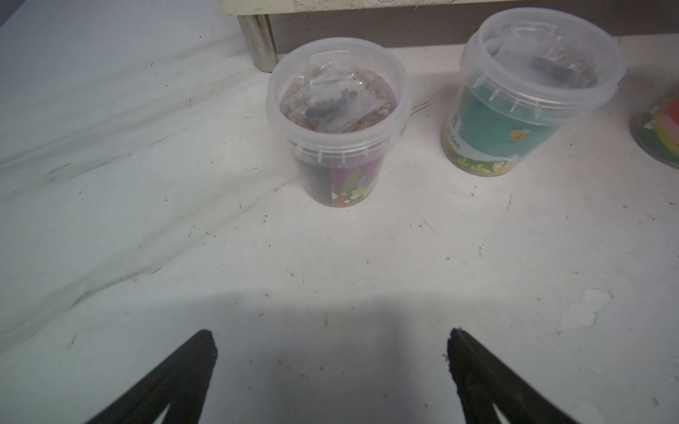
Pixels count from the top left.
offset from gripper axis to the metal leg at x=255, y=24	Left by 5.8cm, up by 12.3cm.
